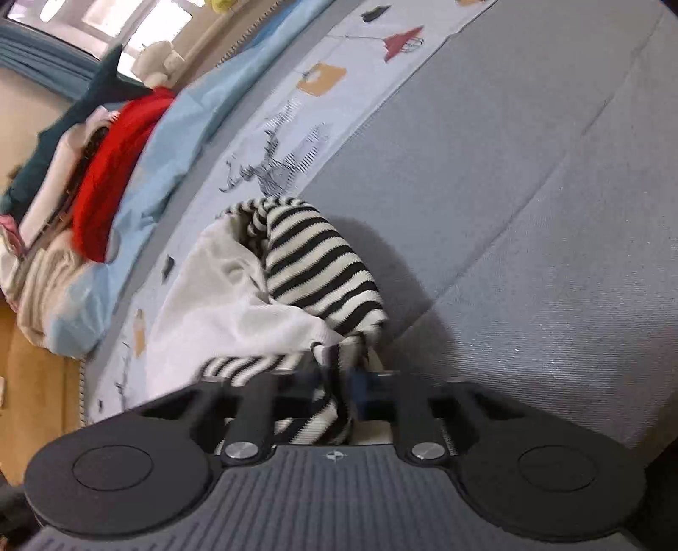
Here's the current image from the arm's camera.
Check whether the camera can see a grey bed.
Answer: yes
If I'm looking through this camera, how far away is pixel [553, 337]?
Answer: It's roughly 14.2 centimeters from the lens.
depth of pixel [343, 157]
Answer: Close to 30.2 centimeters.
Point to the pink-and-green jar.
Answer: There isn't a pink-and-green jar in this view.
